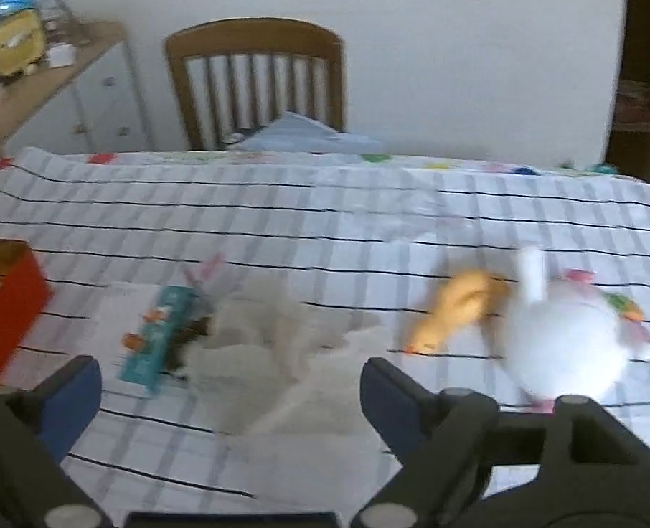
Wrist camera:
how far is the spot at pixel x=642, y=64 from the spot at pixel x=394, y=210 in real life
About 2.871 metres.

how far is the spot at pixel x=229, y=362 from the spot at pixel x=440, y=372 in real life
About 0.164 metres.

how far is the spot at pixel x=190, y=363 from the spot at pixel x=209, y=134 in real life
About 1.078 metres.

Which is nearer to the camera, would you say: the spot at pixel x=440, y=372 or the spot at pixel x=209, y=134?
The spot at pixel x=440, y=372.

